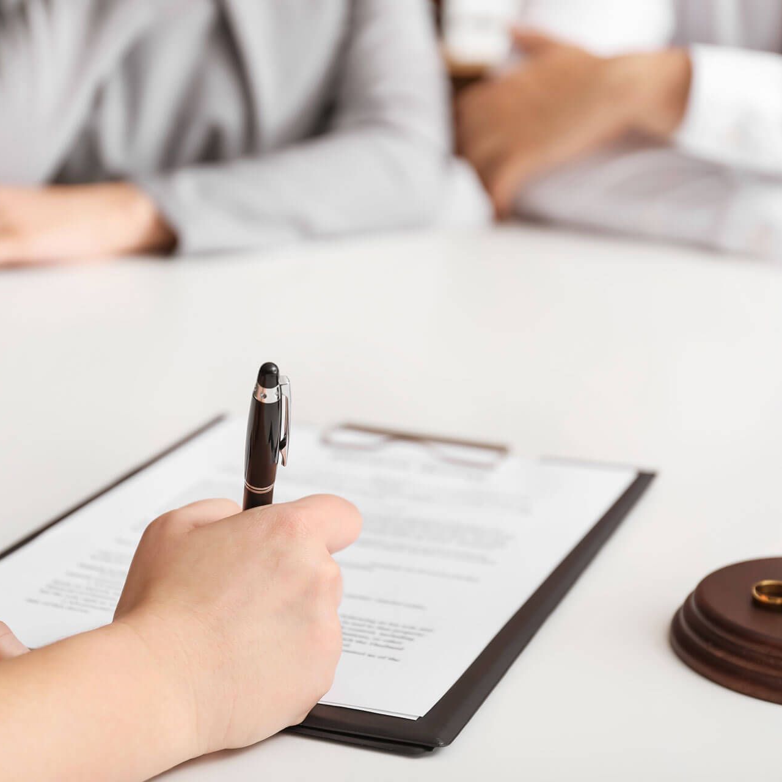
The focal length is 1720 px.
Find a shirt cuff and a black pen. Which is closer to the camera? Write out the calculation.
Shirt cuff: at (732, 100), depth ≈ 127.6 cm
Black pen: at (266, 435), depth ≈ 63.0 cm
Comparison: 63.0 < 127.6
Closer: black pen
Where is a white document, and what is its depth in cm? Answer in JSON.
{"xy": [391, 573], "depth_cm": 71.3}
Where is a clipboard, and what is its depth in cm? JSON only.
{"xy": [491, 654], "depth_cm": 65.4}
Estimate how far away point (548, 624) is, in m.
0.69
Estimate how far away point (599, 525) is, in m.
0.76
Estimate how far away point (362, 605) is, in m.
0.69
